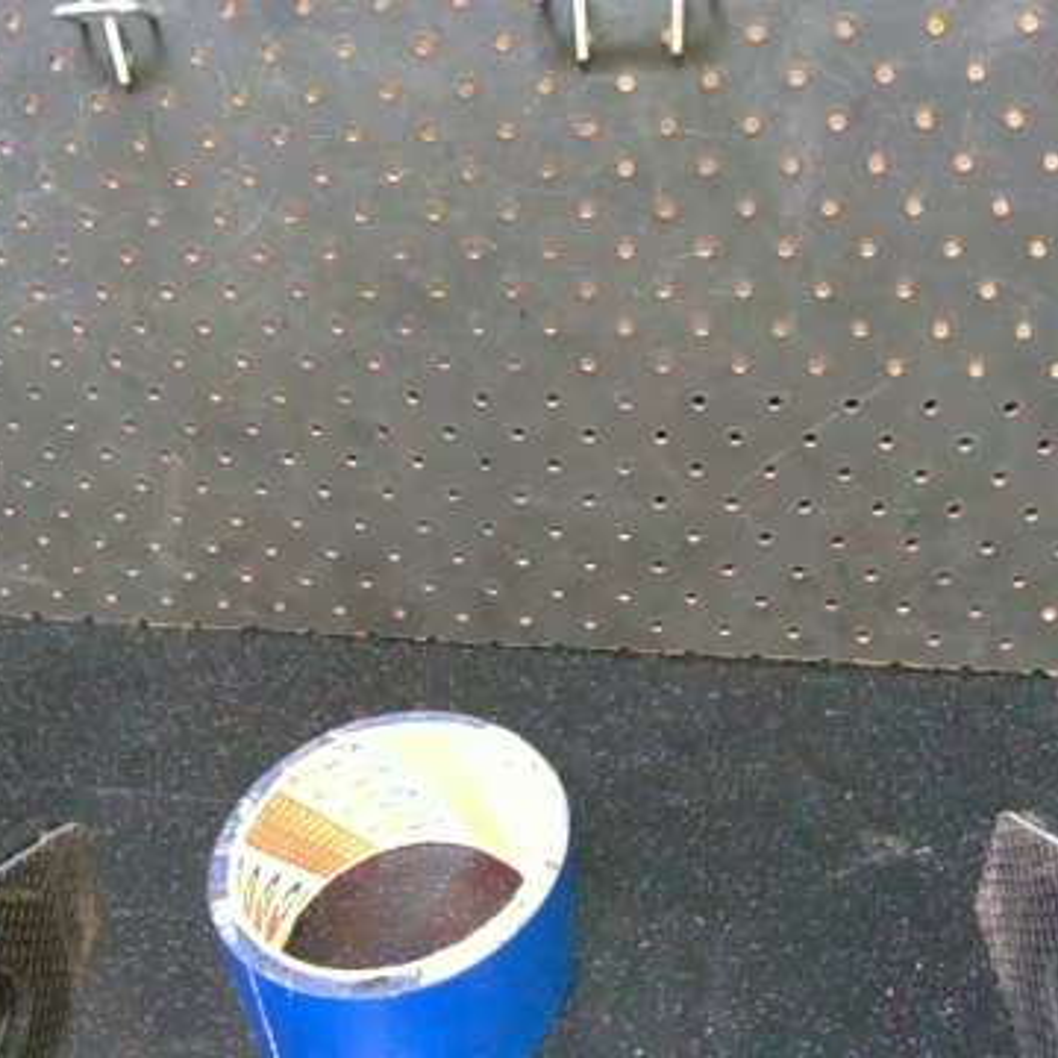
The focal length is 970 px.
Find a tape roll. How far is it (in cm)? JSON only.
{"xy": [415, 780], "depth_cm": 28.1}
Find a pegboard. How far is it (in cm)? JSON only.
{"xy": [906, 333], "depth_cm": 31.4}
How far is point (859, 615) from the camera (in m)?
0.360
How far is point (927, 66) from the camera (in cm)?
28.0
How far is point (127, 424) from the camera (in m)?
0.381
